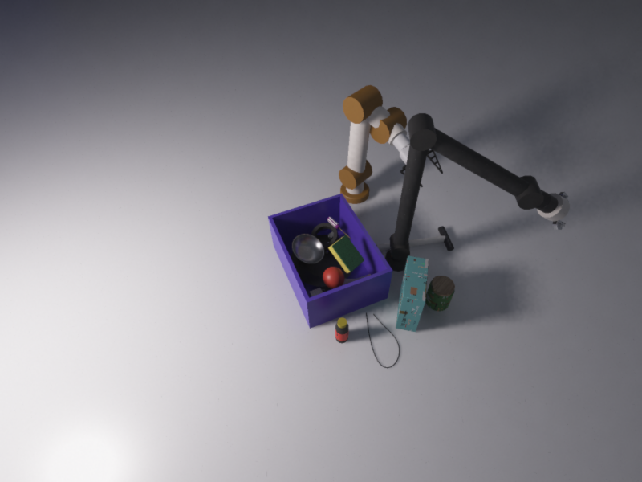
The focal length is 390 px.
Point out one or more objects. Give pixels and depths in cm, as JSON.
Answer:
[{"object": "sponge", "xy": [346, 254], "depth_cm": 132.8}, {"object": "hammer", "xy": [426, 241], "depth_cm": 153.9}, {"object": "box", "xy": [412, 293], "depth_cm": 118.2}]

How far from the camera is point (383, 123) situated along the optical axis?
4.612ft

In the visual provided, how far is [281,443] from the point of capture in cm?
111.2

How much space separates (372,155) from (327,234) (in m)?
0.556

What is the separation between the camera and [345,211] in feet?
4.933

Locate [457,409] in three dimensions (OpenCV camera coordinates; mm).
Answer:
(400, 495, 1155)

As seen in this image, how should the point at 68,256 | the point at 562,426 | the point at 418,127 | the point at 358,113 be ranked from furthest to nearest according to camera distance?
1. the point at 68,256
2. the point at 358,113
3. the point at 562,426
4. the point at 418,127

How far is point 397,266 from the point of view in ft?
4.767

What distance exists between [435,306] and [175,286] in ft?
3.104

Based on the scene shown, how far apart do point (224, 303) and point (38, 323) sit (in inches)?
25.78

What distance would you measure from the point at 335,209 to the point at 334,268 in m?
0.312

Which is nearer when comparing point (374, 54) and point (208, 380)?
point (208, 380)

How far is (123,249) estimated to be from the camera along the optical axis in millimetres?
1592

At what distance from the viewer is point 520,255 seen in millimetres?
1506

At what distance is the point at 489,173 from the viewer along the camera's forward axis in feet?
3.599

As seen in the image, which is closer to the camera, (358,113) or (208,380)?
(208,380)

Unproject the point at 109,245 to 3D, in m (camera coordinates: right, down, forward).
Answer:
(-0.867, 0.018, 1.608)

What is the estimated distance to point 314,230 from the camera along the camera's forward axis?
5.050ft
